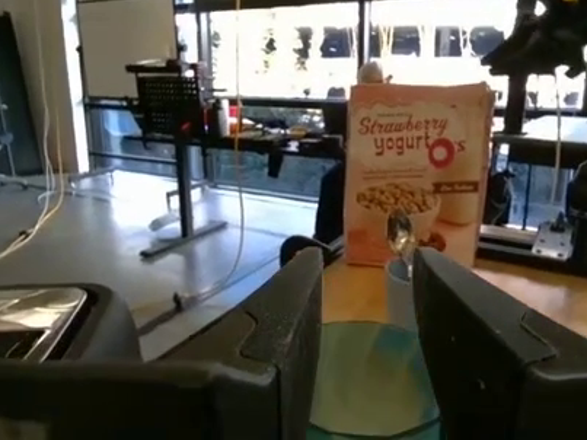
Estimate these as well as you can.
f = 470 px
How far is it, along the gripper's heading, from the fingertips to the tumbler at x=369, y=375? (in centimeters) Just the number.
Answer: 10.8
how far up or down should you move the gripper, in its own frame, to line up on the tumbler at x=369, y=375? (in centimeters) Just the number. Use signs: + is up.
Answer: -13.0
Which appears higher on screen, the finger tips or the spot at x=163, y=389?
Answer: the finger tips
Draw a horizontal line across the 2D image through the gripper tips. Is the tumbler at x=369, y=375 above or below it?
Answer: below
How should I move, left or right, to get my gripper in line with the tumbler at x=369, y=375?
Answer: right
